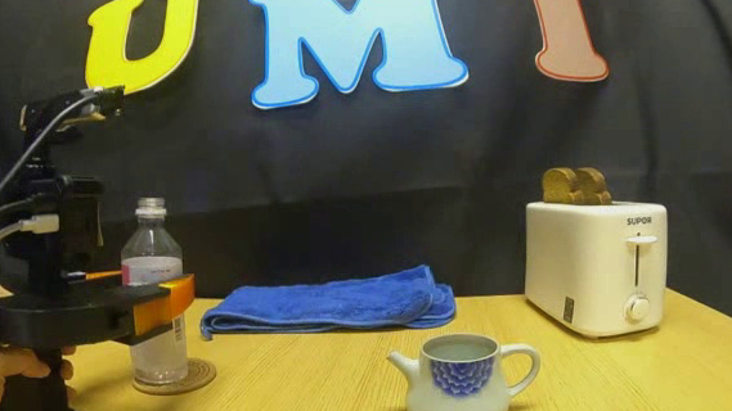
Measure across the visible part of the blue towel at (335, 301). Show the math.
True size ≈ 35.0 cm
Opposite edges: (211, 308), (453, 295)
Size in pixels = √((453 − 211)² + (308 − 295)²) = 242 px
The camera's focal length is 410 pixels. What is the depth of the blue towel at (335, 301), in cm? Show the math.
Distance from the camera = focal length × true size ÷ size in pixels = 410 × 35.0 ÷ 242 = 59.3 cm
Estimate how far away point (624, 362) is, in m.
0.32
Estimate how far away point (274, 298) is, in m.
0.61
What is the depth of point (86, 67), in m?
0.67
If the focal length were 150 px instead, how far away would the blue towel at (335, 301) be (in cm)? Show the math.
Distance from the camera = focal length × true size ÷ size in pixels = 150 × 35.0 ÷ 242 = 21.7 cm
